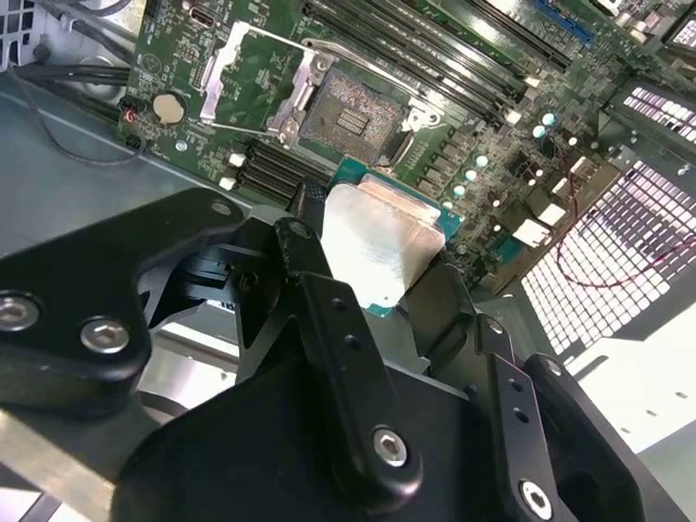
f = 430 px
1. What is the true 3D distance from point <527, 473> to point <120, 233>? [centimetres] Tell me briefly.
8.3 centimetres or so.
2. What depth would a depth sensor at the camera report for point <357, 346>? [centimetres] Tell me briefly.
Approximately 7.8 centimetres.
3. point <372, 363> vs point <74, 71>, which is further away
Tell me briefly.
That would be point <74, 71>.
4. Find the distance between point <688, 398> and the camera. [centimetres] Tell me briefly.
49.3 centimetres from the camera.
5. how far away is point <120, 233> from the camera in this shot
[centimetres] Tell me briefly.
Point <120, 233> sits about 7.9 centimetres away.
